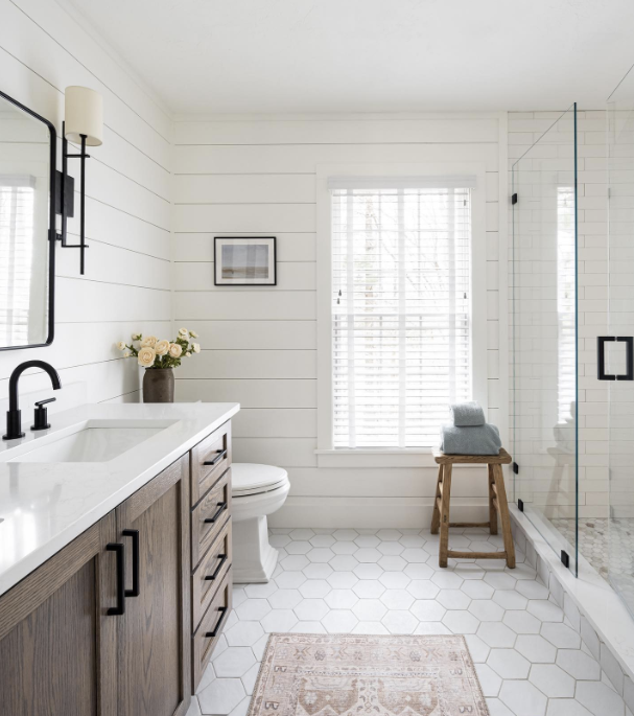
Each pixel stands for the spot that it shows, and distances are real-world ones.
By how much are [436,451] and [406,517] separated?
1.70ft

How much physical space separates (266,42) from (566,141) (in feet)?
4.50

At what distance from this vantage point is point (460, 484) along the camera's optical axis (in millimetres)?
3119

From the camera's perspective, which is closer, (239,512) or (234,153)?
(239,512)

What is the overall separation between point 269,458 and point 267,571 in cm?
75

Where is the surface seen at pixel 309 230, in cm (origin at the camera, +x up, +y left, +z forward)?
(75, 4, 308)

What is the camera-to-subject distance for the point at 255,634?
2070mm

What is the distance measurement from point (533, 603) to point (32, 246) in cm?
242

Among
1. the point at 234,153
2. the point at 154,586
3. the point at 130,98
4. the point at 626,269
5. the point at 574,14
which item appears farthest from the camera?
the point at 234,153

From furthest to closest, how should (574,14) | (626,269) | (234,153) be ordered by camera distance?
(234,153) → (574,14) → (626,269)

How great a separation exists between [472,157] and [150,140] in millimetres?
1799

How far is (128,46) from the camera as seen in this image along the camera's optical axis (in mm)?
2354

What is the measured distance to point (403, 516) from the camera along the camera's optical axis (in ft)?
10.3

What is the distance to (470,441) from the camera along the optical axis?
2.69 m

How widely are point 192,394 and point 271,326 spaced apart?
62cm

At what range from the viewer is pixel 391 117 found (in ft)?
9.98

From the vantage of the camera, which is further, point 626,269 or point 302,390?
point 302,390

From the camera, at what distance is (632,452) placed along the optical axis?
1.75 m

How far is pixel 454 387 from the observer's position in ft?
10.2

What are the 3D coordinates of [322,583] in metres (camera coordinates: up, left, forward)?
(-1.06, -0.02, 2.48)

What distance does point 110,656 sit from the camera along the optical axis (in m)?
1.03

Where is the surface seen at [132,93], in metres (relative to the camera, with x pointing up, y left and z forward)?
(1.28, 0.90, 2.56)

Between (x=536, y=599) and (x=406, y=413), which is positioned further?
(x=406, y=413)
